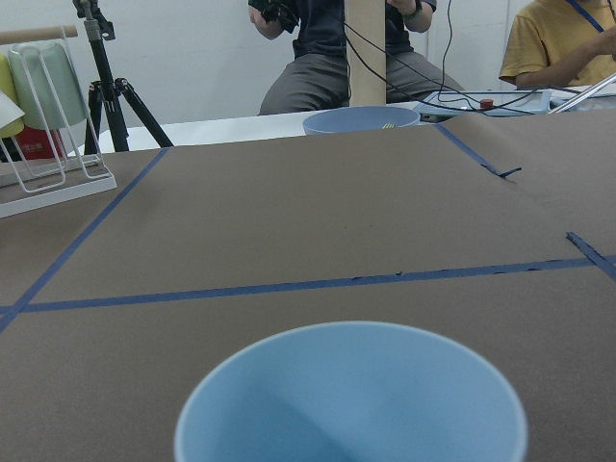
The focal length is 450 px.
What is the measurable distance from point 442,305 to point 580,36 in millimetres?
1700

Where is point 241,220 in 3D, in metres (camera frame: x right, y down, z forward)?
(-0.062, -0.012, 0.412)

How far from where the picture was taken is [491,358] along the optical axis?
23.2cm

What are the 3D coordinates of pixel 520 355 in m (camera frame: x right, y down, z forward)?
(0.110, 0.063, 0.232)

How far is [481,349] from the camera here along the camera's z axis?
238mm

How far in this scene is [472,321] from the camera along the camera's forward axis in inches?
10.17

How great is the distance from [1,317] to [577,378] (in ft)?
1.149

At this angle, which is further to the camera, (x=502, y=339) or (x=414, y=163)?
(x=414, y=163)

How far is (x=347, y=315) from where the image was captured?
10.81 inches

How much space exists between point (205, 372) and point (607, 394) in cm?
19.7

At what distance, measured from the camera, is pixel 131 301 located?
30.8cm

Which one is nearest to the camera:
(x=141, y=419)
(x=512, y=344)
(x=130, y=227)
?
(x=141, y=419)

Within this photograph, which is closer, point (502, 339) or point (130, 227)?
point (502, 339)

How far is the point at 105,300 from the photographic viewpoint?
31.2cm

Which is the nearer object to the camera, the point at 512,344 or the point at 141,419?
the point at 141,419

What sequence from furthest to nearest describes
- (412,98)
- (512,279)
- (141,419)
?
(412,98), (512,279), (141,419)

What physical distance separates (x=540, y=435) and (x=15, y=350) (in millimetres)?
289

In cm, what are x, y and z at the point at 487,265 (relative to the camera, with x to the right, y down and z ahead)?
(12.4, 2.2, 31.1)

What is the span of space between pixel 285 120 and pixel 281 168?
73.8cm

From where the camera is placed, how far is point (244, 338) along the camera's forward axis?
26.4 centimetres

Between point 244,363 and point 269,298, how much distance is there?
11.3 cm

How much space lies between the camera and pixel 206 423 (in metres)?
0.165

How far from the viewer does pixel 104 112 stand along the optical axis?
826mm
